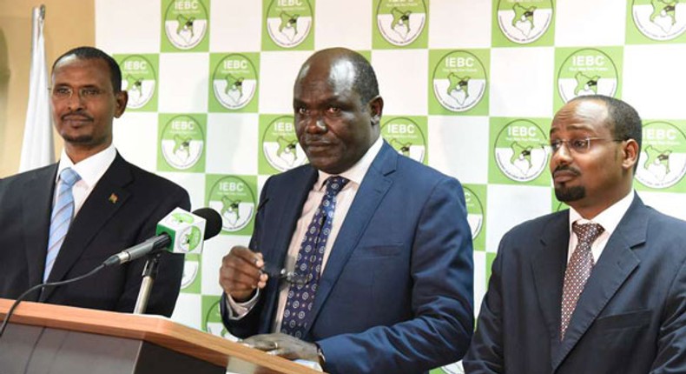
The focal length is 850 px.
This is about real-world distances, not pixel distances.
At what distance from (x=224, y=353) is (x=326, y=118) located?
51.8 inches

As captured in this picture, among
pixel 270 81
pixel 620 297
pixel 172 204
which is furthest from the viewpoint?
pixel 270 81

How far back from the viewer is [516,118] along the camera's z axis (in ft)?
11.6

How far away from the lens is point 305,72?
10.1 feet

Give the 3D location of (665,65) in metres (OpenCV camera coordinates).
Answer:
(1.26, -0.47, 3.33)

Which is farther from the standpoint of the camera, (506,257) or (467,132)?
(467,132)

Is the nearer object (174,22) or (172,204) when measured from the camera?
(172,204)

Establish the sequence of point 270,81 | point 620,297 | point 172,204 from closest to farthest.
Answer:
point 620,297 < point 172,204 < point 270,81

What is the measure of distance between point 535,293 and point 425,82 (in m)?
1.20

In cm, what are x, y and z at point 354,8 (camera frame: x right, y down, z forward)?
(5, -80, 383)

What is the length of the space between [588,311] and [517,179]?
955mm

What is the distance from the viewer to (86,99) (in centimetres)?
338

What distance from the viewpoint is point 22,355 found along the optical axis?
1.96m

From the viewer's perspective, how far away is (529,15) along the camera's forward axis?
139 inches

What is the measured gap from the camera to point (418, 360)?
2.81m

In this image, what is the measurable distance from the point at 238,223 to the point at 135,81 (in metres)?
0.88

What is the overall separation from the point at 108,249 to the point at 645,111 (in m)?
2.12

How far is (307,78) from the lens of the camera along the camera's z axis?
120 inches

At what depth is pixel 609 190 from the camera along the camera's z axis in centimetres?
286

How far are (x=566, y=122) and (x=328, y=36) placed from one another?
135cm

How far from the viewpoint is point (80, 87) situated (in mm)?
3387

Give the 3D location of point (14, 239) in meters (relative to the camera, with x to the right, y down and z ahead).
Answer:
(-1.24, 0.20, 3.23)
